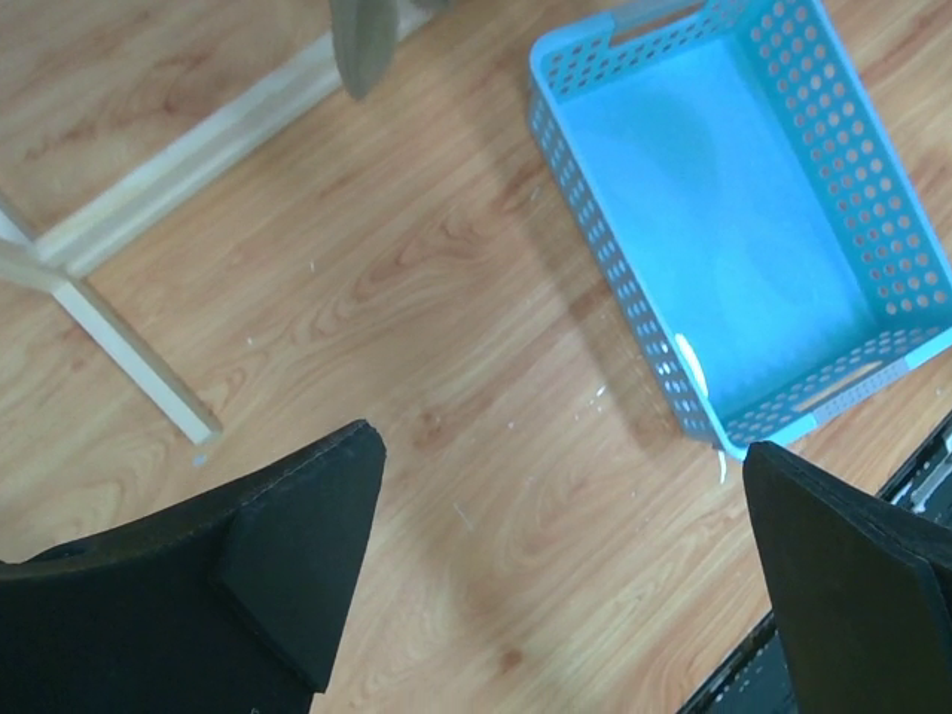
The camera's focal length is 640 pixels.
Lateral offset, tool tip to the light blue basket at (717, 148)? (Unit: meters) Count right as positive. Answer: 0.117
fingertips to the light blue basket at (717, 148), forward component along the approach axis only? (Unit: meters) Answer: 0.372
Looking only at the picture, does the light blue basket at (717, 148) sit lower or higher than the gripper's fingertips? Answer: higher
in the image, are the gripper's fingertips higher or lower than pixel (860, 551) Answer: higher
